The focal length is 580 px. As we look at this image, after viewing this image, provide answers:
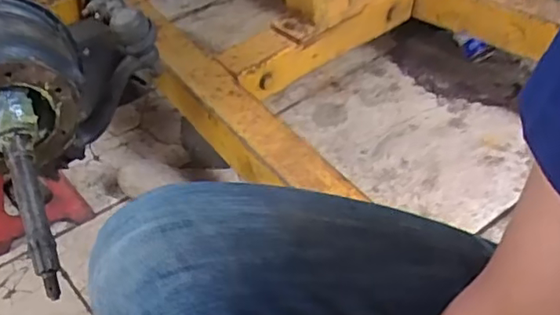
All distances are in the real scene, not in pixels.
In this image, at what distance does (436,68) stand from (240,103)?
0.49 meters

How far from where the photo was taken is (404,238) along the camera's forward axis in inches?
13.76

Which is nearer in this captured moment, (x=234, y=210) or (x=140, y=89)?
(x=234, y=210)

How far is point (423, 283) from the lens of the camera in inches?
13.52

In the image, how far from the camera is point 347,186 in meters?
0.74

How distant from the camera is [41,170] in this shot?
0.67 meters

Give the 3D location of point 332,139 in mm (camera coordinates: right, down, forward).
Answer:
(85, -27, 1040)

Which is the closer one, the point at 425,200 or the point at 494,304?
the point at 494,304

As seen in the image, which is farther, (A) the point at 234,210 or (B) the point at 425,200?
(B) the point at 425,200

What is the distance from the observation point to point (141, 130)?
1.05 meters

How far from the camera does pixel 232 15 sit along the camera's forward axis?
1313 millimetres

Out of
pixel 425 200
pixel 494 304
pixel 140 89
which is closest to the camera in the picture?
pixel 494 304

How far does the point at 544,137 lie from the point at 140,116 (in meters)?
0.89

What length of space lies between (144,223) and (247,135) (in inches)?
20.47

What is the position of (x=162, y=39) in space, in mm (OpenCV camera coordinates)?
(-192, -187, 942)

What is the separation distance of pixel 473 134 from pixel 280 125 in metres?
0.40

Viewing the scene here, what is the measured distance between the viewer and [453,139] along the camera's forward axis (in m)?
1.04

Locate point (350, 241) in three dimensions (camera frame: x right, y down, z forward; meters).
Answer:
(0.039, 0.049, 0.333)

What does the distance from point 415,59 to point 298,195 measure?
2.999ft

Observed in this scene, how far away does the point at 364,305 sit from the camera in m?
0.33

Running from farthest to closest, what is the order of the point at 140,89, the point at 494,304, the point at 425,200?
the point at 140,89, the point at 425,200, the point at 494,304

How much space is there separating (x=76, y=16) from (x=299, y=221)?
0.85m

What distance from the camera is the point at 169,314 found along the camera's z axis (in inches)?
11.38
